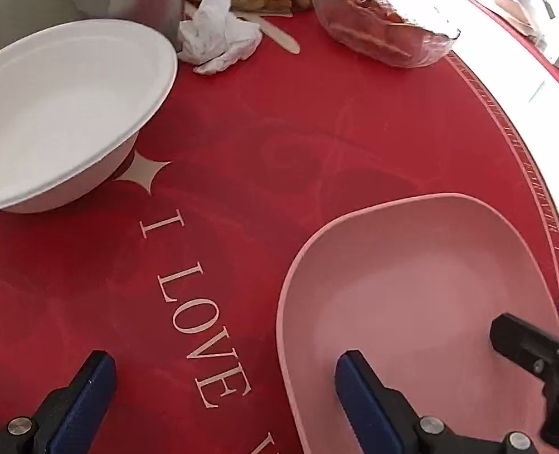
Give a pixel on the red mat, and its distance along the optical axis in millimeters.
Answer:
(211, 198), 152 millimeters

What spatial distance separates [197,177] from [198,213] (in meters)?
0.020

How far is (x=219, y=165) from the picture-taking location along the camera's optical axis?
0.532ft

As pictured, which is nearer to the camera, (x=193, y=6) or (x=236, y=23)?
(x=236, y=23)

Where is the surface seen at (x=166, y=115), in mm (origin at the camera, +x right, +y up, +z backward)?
(-60, 63, -175)

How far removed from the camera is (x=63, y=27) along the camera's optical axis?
143 mm

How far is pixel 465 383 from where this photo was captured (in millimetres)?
123

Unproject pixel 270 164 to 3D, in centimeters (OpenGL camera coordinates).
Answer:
(-0.4, 3.1, -16.8)

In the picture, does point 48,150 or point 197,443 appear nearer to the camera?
point 197,443

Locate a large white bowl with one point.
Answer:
(49, 120)

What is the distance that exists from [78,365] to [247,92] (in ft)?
0.559

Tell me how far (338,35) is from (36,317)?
0.271 m

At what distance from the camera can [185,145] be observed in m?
0.165

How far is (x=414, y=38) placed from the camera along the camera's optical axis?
212mm

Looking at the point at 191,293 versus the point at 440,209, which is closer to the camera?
the point at 191,293

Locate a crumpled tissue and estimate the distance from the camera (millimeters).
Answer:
(217,31), 188 millimeters

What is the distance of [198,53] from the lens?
0.634ft

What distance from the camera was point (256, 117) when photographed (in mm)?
184

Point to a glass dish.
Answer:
(384, 25)

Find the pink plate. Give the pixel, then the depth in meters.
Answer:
(412, 298), 0.139 meters

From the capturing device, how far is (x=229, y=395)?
11.2 cm

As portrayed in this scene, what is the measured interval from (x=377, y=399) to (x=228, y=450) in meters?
0.058
